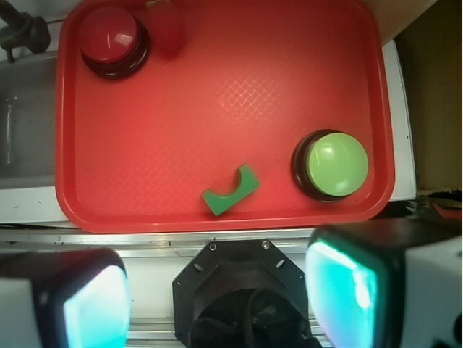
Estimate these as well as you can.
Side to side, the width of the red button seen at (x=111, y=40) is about 0.085 metres.
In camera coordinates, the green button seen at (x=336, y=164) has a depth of 0.262 metres.
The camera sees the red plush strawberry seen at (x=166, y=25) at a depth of 0.267 metres.
